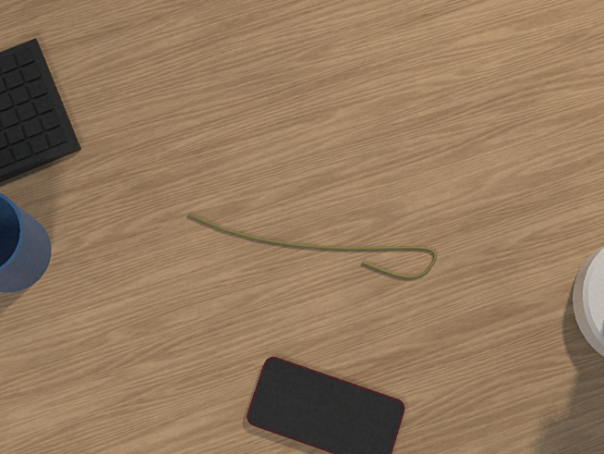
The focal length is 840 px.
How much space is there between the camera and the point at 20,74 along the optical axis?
2.851ft

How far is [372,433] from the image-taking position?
2.675ft

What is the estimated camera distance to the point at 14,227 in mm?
846

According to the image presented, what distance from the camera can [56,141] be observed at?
33.58 inches

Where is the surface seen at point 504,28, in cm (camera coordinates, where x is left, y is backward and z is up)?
(-22.0, -91.7, 21.5)

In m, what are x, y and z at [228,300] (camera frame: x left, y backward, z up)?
(0.074, -0.844, -0.074)

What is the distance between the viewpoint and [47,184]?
860mm

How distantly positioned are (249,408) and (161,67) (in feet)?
1.209

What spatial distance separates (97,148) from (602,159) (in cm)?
53.0

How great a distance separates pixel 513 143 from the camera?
89.1cm

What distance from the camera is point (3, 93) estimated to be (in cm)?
86.1

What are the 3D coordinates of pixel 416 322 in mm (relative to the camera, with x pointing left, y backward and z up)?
(-115, -848, -96)

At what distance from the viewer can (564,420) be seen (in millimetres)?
834

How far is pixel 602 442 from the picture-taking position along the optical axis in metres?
0.831
